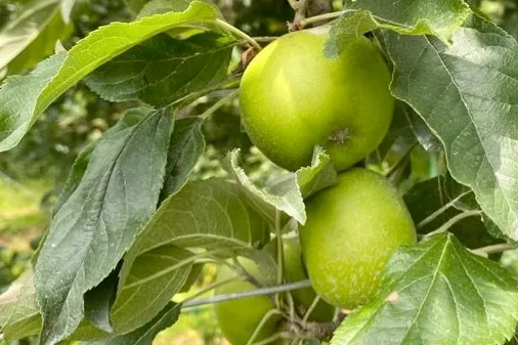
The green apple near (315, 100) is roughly 6.3 cm across.
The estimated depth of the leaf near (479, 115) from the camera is 47.1 cm.
